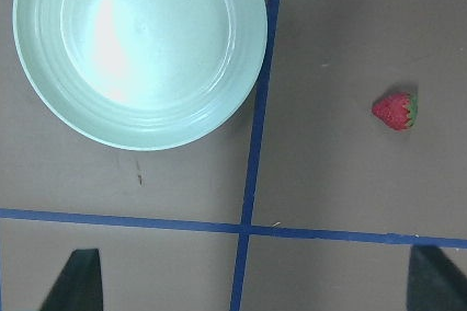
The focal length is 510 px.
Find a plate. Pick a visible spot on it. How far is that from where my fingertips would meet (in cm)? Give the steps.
Where the fingertips would meet: pixel (253, 257), depth: about 15.9 cm
Plate: pixel (140, 13), depth: about 41.7 cm
Ahead = object depth - fingertip depth = 41.7 - 15.9 = 25.8 cm
Right of the fingertips: about -7.3 cm
Down from the fingertips: about -13.6 cm
Distance = sqrt(ahead^2 + right^2 + down^2) = sqrt(25.8^2 + (-7.3)^2 + (-13.6)^2) = 30.1 cm
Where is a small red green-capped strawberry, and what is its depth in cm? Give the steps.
Pixel: (397, 110)
Edge pixels: (372, 111), (417, 111)
Span in pixels = 417 - 372 = 45 px
Real span: about 3.7 cm
Distance = focal length * real span / span in pixels = 510 * 3.7 / 45 = 41.9 cm
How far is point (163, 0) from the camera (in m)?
0.41
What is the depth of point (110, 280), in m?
0.51
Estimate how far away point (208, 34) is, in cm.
42.3
